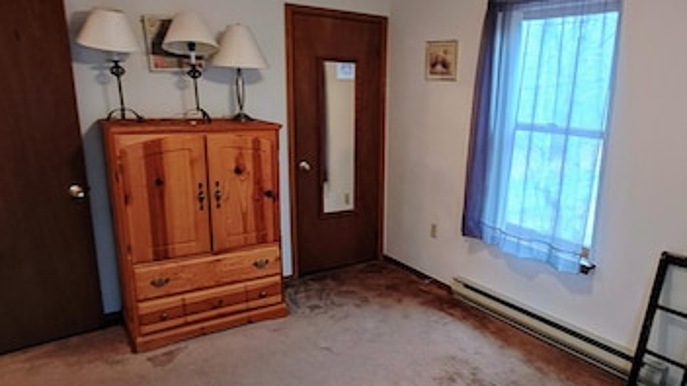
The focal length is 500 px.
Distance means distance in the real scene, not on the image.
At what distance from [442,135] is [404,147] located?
1.45 ft

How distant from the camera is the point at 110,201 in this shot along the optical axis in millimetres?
3182

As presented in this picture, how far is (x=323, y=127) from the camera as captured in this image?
12.6ft

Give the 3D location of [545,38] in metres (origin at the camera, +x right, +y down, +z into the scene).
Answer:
(1.09, -0.83, 2.60)

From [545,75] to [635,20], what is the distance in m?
0.51

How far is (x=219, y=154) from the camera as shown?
2.98 metres

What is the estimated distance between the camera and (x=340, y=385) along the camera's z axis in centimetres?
251

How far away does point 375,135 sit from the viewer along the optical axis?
4.06 metres

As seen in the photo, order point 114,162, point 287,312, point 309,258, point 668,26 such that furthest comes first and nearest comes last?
1. point 309,258
2. point 287,312
3. point 114,162
4. point 668,26

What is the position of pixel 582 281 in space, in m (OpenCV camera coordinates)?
(1.33, 0.49, 2.60)

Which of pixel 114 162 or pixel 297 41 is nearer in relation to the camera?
pixel 114 162

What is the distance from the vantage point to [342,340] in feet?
9.67

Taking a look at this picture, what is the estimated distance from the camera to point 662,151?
2.18 m

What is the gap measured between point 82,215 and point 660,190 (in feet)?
9.96

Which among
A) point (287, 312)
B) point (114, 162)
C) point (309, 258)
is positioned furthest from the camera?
point (309, 258)

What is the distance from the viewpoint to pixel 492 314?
3157 mm

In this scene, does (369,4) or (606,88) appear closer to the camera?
(606,88)

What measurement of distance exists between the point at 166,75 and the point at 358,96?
1.32 metres

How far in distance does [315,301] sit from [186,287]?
0.87 metres

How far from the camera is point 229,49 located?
317 centimetres

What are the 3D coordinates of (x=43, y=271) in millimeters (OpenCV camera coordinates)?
(-1564, 435, 3009)

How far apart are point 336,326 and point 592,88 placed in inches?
78.8

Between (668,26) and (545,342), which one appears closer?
(668,26)
